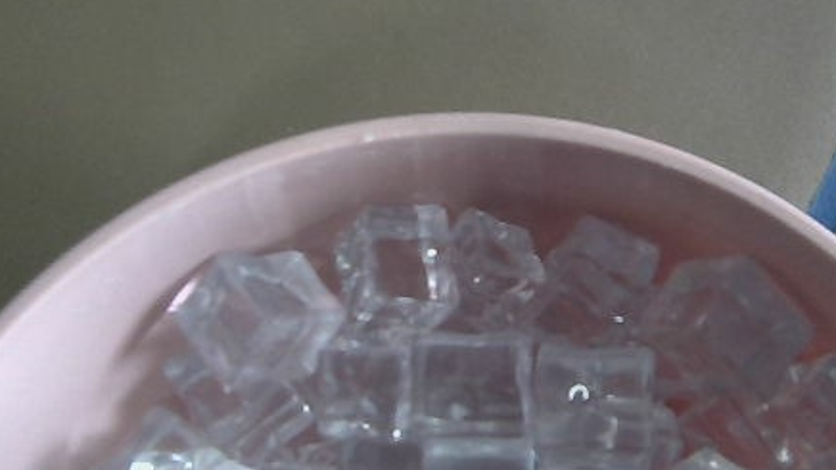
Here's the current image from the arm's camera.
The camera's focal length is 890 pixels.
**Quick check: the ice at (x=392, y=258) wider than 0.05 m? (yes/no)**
no

